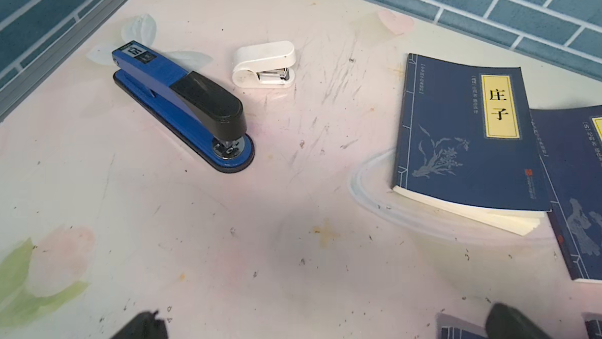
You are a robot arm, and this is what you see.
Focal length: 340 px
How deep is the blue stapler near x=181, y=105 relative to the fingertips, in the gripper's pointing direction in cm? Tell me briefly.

Still 19 centimetres.

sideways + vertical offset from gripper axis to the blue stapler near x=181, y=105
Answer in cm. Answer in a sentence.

Shift 12 centimetres to the left and 3 centimetres down.

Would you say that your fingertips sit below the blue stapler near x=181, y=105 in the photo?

Yes.

